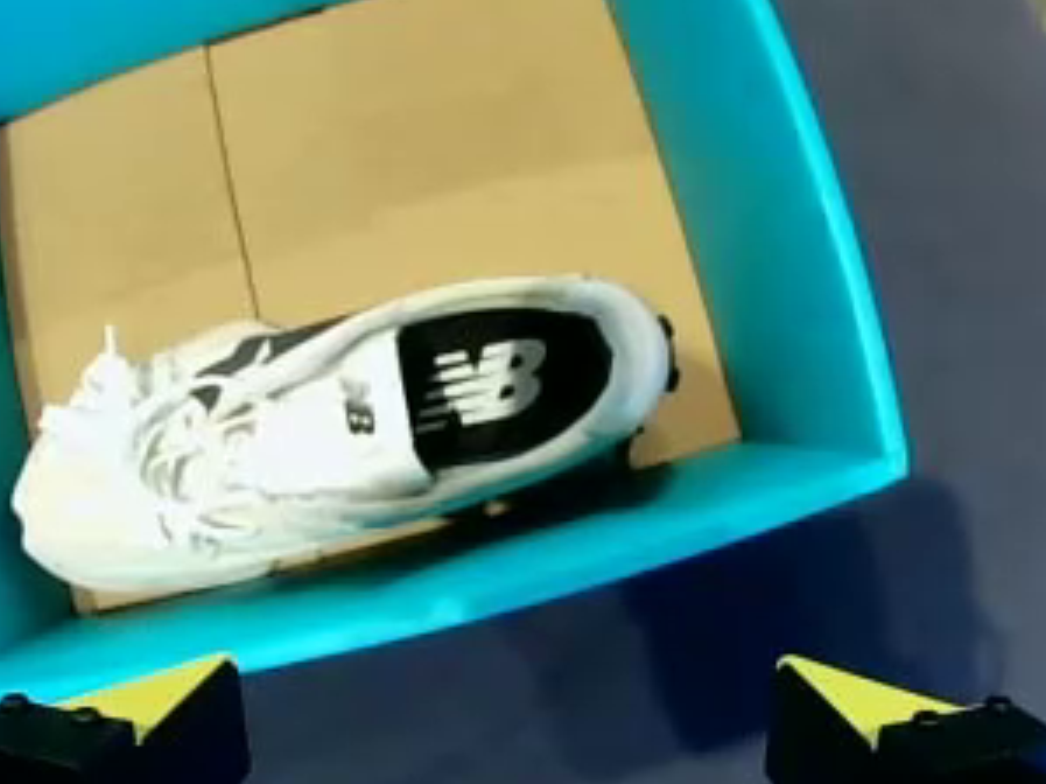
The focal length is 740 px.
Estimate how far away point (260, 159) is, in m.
0.337
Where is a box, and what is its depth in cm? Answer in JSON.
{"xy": [348, 155], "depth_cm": 34.0}
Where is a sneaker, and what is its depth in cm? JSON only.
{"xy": [257, 449], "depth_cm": 24.2}
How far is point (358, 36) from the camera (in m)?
0.339
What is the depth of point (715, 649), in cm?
34.9
